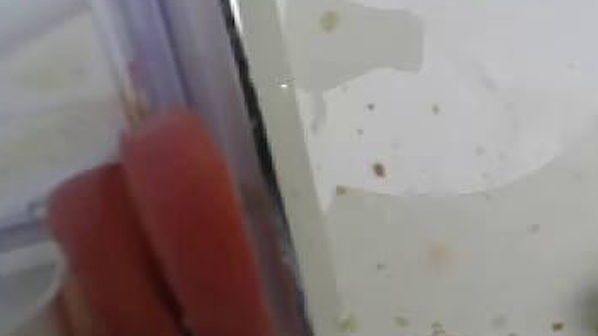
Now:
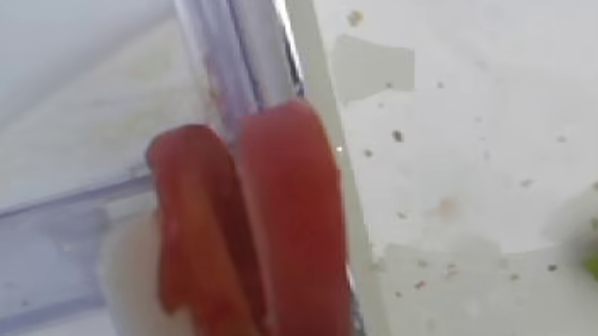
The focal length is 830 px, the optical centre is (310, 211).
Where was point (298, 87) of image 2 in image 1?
[253, 107]
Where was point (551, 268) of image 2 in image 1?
[556, 327]
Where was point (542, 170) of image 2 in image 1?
[554, 214]
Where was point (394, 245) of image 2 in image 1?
[369, 297]
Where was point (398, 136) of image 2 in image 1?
[379, 170]
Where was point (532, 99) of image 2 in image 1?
[548, 128]
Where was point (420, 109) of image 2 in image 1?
[408, 138]
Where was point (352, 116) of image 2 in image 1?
[320, 141]
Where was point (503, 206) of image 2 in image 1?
[504, 255]
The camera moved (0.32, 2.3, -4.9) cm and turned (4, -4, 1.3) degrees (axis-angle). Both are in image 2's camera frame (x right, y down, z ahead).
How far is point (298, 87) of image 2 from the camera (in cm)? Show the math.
In image 1: (253, 107)
Lens distortion: small
Without the rotation = (253, 107) rotated by (-4, 4, -1.3) degrees = (310, 166)
Parallax in y = 166 − 87 = 79 px
Pixels from centre = 166 − 211 = -45 px
Depth = (focal length × move down − pixels from centre × move ahead) / parallax = (830 × 2.3 − (-45) × (-4.9)) / 79 = (1909 − 220.5) / 79 = 1688.5 / 79 = 21.4 cm
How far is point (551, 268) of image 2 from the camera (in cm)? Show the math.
In image 1: (556, 327)
Lens distortion: small
Without the rotation = (556, 327) rotated by (-4, 4, -1.3) degrees = (627, 384)
Parallax in y = 384 − 268 = 116 px
Pixels from centre = 384 − 211 = 173 px
Depth = (focal length × move down − pixels from centre × move ahead) / parallax = (830 × 2.3 − 173 × (-4.9)) / 116 = (1909 − (-847.7)) / 116 = 2756.7 / 116 = 23.8 cm
